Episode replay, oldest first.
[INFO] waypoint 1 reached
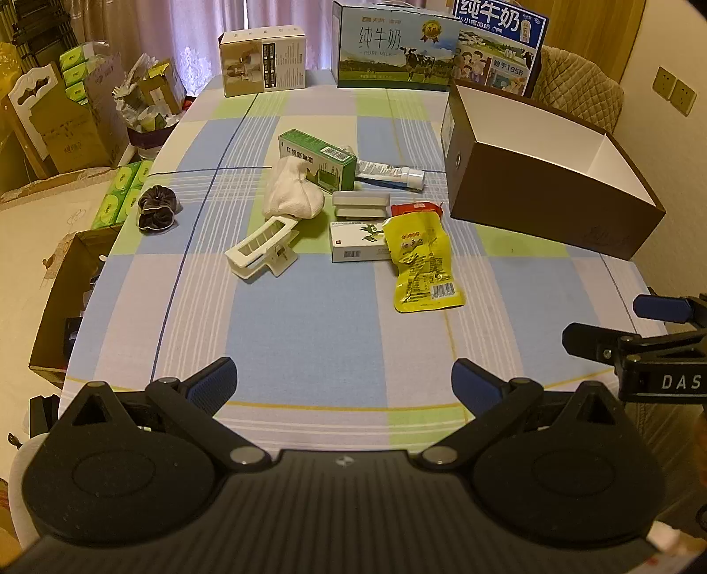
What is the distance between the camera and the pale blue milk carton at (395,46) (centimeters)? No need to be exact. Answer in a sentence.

The estimated depth of the pale blue milk carton at (395,46) from the camera is 58 cm.

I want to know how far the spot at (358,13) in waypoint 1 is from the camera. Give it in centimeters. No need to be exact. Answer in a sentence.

The spot at (358,13) in waypoint 1 sits 51 cm from the camera.

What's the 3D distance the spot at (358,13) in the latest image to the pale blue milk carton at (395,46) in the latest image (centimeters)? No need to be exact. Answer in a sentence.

The pale blue milk carton at (395,46) in the latest image lies at a distance from the spot at (358,13) in the latest image of about 12 cm.

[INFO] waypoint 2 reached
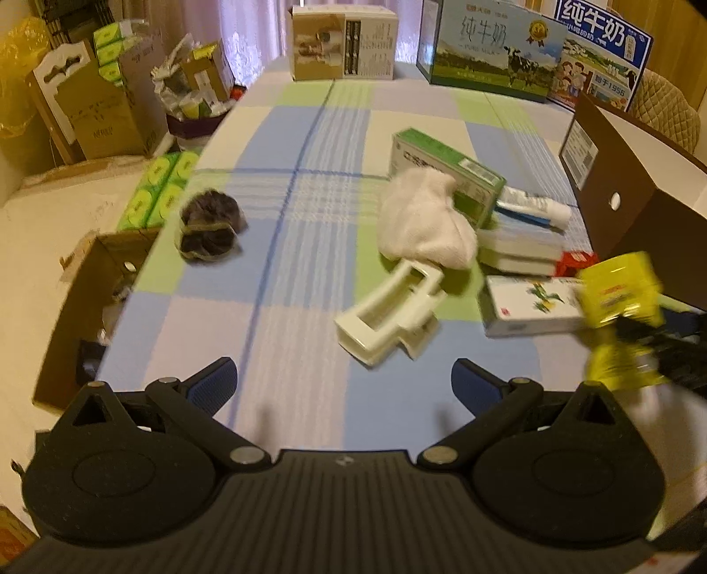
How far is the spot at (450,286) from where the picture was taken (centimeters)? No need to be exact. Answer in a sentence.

The picture puts the spot at (450,286) at a depth of 26 cm.

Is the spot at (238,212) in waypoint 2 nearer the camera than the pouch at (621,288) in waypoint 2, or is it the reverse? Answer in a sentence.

Looking at the spot at (238,212) in waypoint 2 and the pouch at (621,288) in waypoint 2, the camera sits closer to the pouch at (621,288) in waypoint 2.

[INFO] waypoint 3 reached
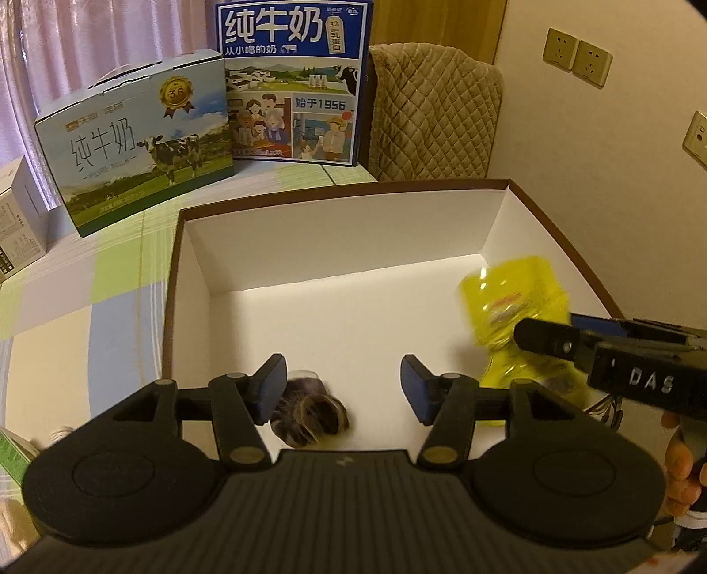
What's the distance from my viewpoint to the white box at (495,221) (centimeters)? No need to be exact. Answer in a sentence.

The range from the camera to the white box at (495,221) is 37 cm.

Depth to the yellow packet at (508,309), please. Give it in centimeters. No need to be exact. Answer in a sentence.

The camera is separated from the yellow packet at (508,309) by 18 cm.

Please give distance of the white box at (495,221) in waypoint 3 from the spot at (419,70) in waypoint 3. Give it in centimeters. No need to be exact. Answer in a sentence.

In the real scene, the white box at (495,221) in waypoint 3 and the spot at (419,70) in waypoint 3 are separated by 40 cm, point to point.

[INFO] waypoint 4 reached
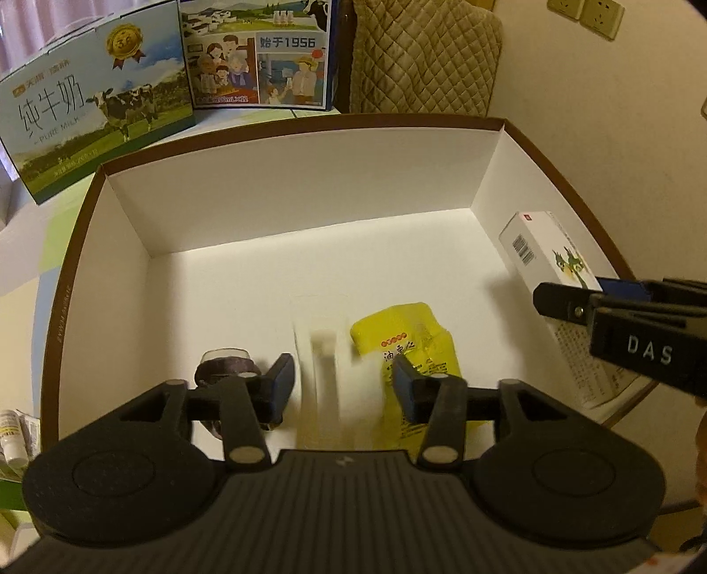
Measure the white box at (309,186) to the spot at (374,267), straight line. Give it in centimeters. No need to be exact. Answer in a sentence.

The Euclidean distance from the white box at (309,186) to the spot at (374,267) measures 9 cm.

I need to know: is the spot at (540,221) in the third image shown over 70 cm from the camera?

No

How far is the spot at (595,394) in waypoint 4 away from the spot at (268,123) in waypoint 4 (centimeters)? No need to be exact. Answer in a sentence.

Measured in 3D, the distance from the spot at (595,394) in waypoint 4 to the spot at (268,123) in waypoint 4 is 27 cm.

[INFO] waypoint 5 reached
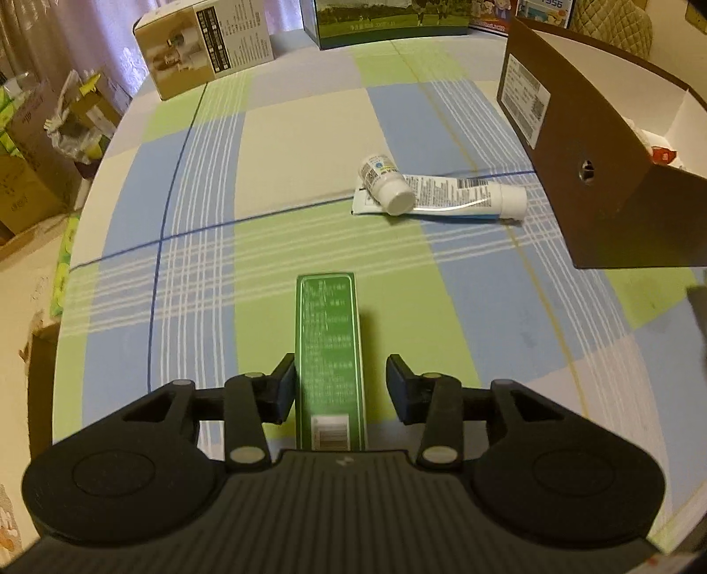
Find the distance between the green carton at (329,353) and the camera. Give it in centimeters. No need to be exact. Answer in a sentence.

The distance between the camera and the green carton at (329,353) comes out to 14 cm.

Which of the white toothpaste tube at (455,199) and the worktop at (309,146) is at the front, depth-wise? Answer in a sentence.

The nearer to the camera, of the white toothpaste tube at (455,199) and the worktop at (309,146), is the white toothpaste tube.

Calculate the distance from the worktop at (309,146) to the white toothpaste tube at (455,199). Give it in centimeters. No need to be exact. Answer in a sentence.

The direct distance between the worktop at (309,146) and the white toothpaste tube at (455,199) works out to 15 cm.

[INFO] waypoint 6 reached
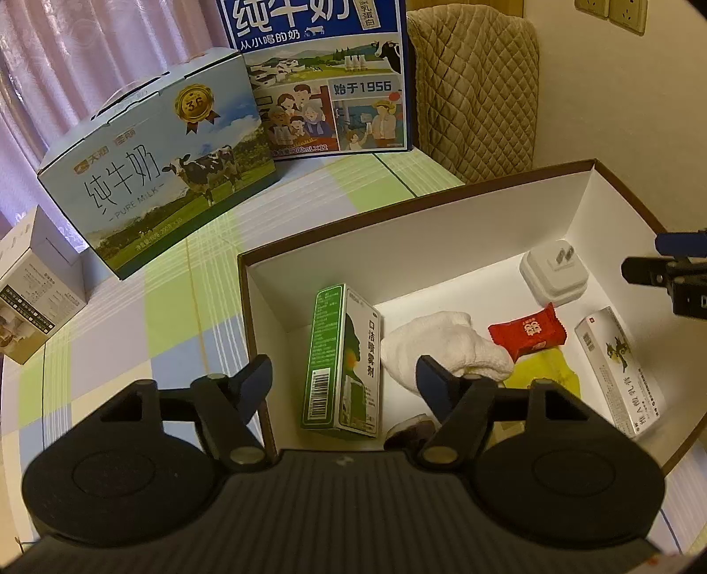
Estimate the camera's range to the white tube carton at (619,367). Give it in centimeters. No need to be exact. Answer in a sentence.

The white tube carton at (619,367) has a depth from the camera of 21 cm.

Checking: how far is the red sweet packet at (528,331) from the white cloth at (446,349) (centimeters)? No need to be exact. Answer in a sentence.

Going straight from the red sweet packet at (528,331) to the white cloth at (446,349) covers 9 cm.

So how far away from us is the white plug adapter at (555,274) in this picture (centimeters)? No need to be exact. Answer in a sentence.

From where the picture was taken, the white plug adapter at (555,274) is about 28 cm away.

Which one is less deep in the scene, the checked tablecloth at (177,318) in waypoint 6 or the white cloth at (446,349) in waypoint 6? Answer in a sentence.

Weighing the checked tablecloth at (177,318) in waypoint 6 against the white cloth at (446,349) in waypoint 6 for camera distance, the nearer is the white cloth.

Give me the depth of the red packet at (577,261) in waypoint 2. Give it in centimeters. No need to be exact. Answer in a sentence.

The picture puts the red packet at (577,261) in waypoint 2 at a depth of 25 cm.

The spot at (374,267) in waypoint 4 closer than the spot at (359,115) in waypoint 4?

No

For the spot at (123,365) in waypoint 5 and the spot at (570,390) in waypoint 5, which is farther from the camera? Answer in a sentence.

Between the spot at (123,365) in waypoint 5 and the spot at (570,390) in waypoint 5, the one lying at greater depth is the spot at (123,365) in waypoint 5.

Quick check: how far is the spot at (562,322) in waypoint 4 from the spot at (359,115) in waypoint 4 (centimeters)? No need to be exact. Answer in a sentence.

In the real scene, the spot at (562,322) in waypoint 4 and the spot at (359,115) in waypoint 4 are separated by 20 cm, point to point.

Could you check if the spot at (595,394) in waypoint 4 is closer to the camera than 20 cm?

Yes

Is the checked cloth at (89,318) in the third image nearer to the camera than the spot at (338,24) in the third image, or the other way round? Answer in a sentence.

From the camera's viewpoint, the closer of the spot at (338,24) in the third image and the checked cloth at (89,318) in the third image is the checked cloth at (89,318) in the third image.

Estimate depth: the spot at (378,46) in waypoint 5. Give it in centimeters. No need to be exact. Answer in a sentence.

The z-distance from the camera to the spot at (378,46) in waypoint 5 is 41 cm.

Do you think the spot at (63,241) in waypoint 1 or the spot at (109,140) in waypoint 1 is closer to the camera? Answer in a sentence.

Of the spot at (63,241) in waypoint 1 and the spot at (109,140) in waypoint 1, the camera is closer to the spot at (63,241) in waypoint 1.

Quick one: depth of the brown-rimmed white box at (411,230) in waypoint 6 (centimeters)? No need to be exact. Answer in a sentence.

The brown-rimmed white box at (411,230) in waypoint 6 lies at roughly 25 cm from the camera.

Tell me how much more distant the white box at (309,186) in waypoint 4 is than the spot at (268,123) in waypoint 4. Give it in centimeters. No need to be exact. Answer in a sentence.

Relative to the spot at (268,123) in waypoint 4, the white box at (309,186) in waypoint 4 is further back by 5 cm.

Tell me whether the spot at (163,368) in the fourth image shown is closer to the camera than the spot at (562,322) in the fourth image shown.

No

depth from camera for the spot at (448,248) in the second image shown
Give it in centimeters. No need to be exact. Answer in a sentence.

Looking through the camera, the spot at (448,248) in the second image shown is about 23 cm away.

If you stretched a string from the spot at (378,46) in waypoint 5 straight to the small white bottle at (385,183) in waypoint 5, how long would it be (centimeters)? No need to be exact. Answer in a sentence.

The vector from the spot at (378,46) in waypoint 5 to the small white bottle at (385,183) in waypoint 5 has a length of 34 cm.

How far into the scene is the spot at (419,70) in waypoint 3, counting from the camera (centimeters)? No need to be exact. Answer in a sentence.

The estimated depth of the spot at (419,70) in waypoint 3 from the camera is 56 cm.

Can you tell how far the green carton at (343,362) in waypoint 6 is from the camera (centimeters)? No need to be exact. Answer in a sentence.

By my estimate, the green carton at (343,362) in waypoint 6 is 23 cm from the camera.

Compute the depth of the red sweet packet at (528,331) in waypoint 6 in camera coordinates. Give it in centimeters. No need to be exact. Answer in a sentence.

The estimated depth of the red sweet packet at (528,331) in waypoint 6 from the camera is 25 cm.

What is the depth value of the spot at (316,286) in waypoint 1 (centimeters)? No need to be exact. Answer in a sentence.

Seen from the camera, the spot at (316,286) in waypoint 1 lies at a depth of 35 cm.

